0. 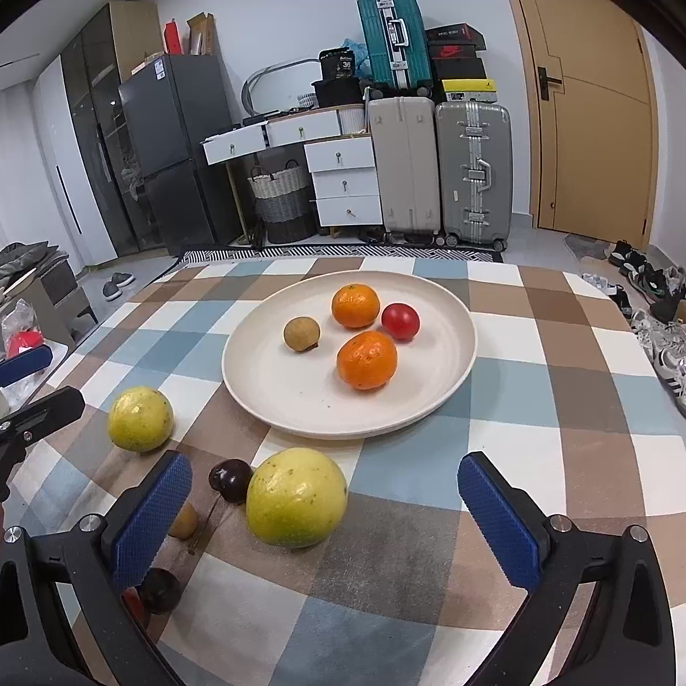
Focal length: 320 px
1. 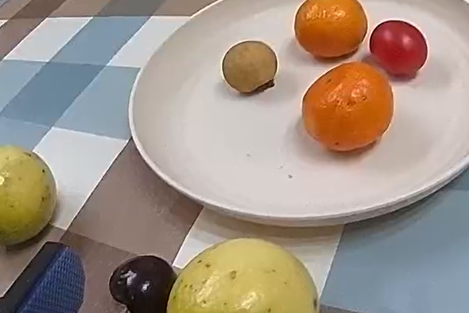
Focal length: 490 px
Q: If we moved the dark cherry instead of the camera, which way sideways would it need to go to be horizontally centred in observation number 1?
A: right
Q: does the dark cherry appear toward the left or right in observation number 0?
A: left
